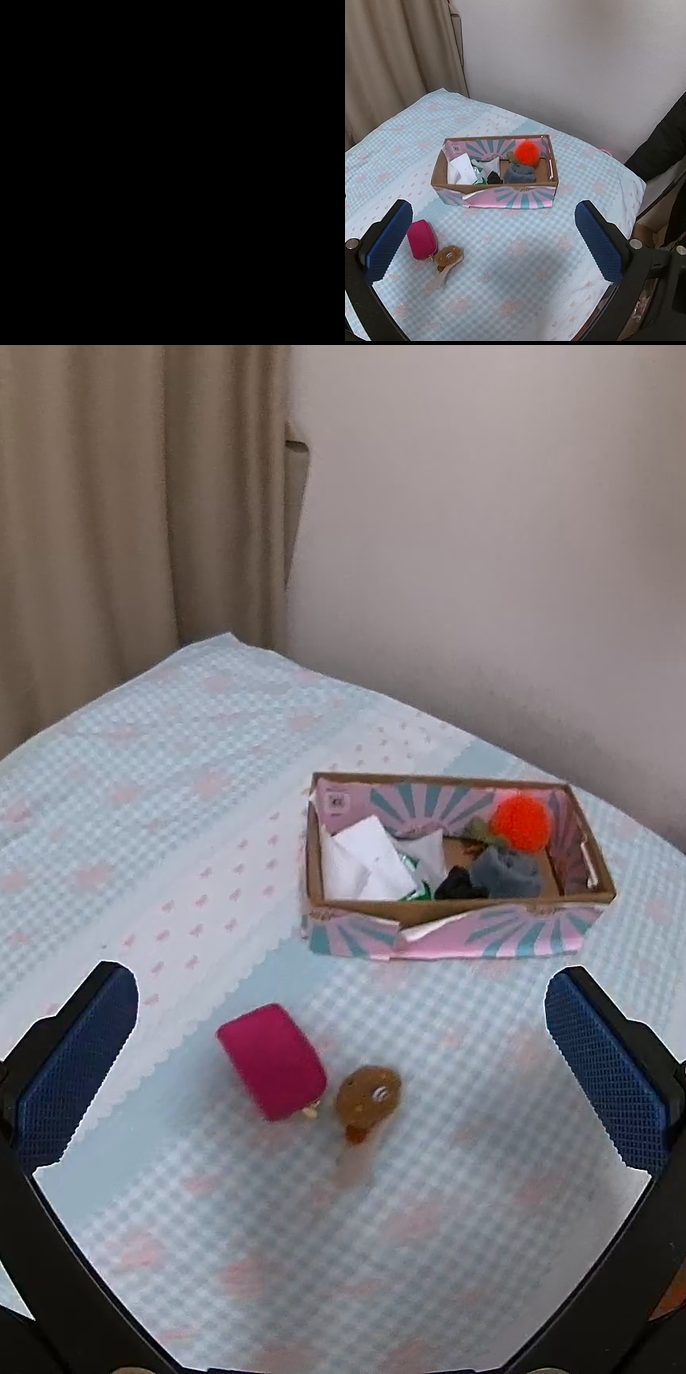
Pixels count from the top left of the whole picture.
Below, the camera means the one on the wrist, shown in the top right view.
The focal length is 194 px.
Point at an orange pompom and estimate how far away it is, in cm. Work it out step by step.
Pixel: (526, 153)
Opposite edges: (516, 147), (538, 160)
Size in the image = √((538 − 516)² + (160 − 147)²) = 26 px
Physical size ≈ 7.3 cm
Distance from the camera = focal length × physical size / size in the image = 194 × 7.3 / 26 = 54.5 cm
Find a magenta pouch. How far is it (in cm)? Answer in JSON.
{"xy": [421, 239], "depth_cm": 43.2}
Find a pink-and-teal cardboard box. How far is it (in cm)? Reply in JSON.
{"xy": [542, 196], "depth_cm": 46.8}
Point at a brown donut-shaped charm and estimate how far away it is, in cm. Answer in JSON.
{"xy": [448, 257], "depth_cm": 39.2}
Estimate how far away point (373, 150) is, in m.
0.719
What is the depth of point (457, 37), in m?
0.925
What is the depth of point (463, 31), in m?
0.890
